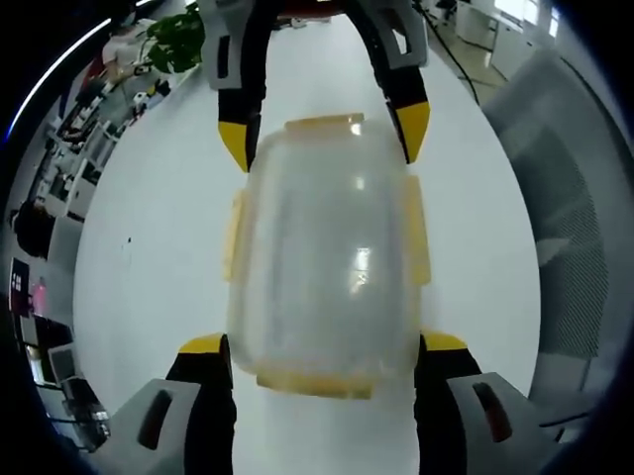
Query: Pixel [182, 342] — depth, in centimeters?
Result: From where the picture was taken, pixel [182, 342] is about 18.6 cm away.
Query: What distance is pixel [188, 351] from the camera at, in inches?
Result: The range from the camera to pixel [188, 351] is 2.9 in.
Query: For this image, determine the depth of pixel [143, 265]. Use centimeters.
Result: Measured from the camera, pixel [143, 265] is 23.5 cm away.
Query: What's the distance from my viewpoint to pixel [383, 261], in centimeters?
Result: Pixel [383, 261] is at a depth of 14.3 cm.
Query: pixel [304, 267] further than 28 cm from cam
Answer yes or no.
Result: No
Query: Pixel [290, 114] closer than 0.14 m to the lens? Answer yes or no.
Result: No
